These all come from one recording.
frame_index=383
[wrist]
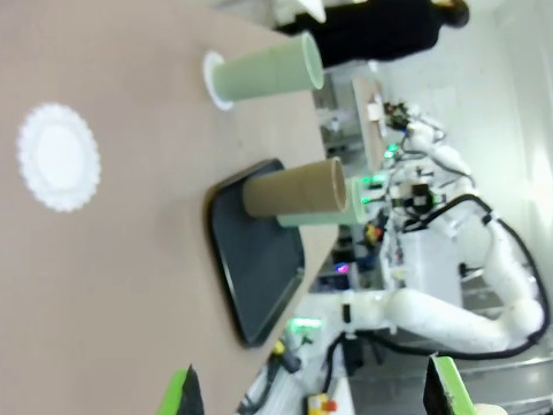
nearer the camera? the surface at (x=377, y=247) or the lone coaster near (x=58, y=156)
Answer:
lone coaster near (x=58, y=156)
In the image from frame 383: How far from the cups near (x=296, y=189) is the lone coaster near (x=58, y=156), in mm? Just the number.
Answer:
376
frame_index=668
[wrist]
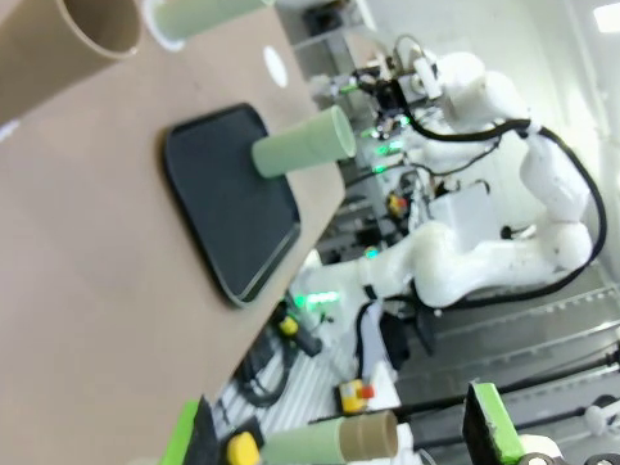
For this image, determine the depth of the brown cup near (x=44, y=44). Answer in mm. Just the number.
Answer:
244
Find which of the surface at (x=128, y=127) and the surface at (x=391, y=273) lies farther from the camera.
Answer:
surface at (x=391, y=273)
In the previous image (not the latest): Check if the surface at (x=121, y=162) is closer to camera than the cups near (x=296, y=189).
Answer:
Yes.
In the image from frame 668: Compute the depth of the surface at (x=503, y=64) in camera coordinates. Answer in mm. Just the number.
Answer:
4929
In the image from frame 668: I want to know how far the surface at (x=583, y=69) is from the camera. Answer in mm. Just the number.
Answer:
3814
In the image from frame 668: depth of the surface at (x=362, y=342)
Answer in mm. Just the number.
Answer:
1381
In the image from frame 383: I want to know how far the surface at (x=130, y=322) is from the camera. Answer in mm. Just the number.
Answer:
406
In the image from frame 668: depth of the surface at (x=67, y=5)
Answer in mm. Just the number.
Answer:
294
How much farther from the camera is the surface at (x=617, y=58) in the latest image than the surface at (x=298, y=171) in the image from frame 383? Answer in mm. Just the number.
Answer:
2383
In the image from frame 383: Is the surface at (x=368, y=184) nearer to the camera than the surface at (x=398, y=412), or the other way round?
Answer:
surface at (x=368, y=184)
